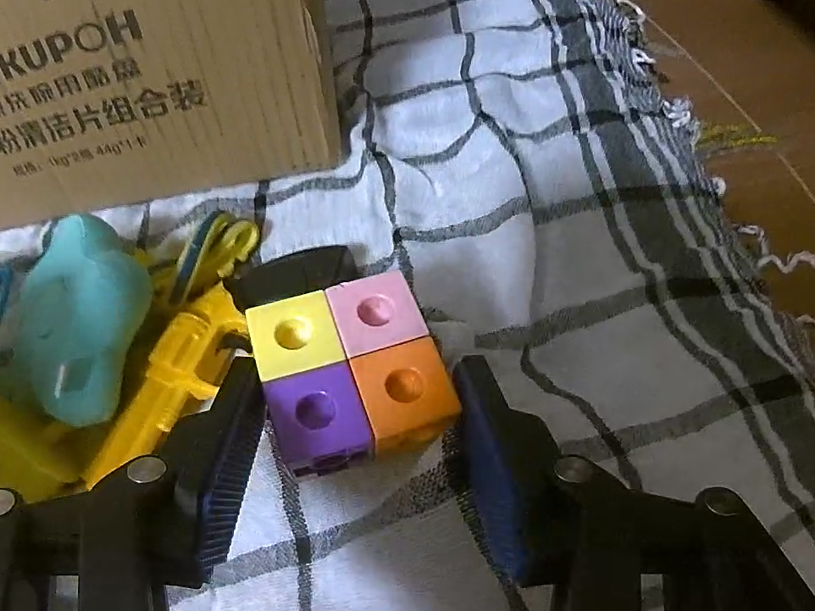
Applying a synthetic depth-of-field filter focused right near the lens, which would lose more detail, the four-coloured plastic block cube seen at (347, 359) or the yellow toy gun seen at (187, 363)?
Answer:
the yellow toy gun
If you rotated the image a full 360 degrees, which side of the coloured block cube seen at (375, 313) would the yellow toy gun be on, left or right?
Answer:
left
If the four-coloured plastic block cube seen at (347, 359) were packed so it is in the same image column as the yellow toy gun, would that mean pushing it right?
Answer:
no
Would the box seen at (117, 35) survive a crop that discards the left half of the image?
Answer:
no
